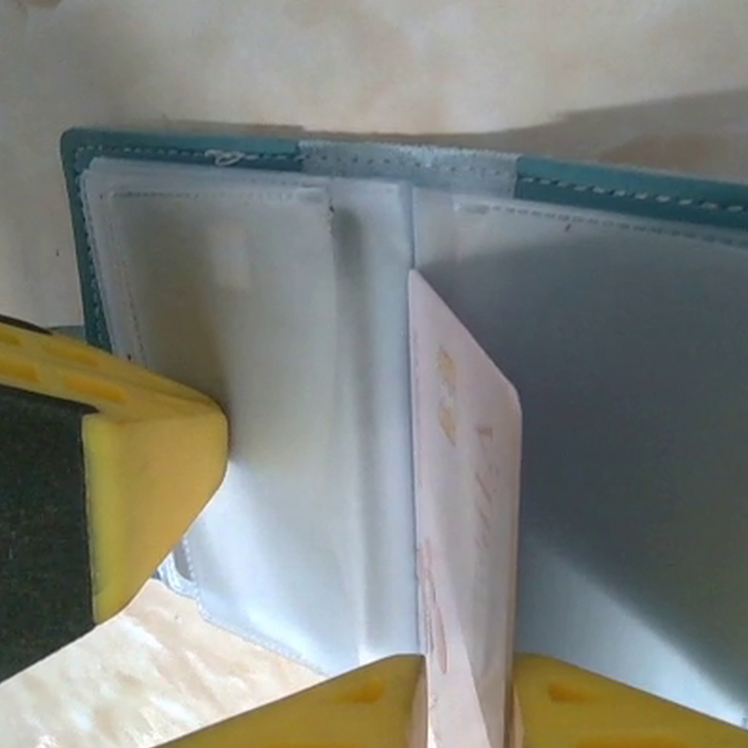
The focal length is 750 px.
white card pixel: x=466, y=478
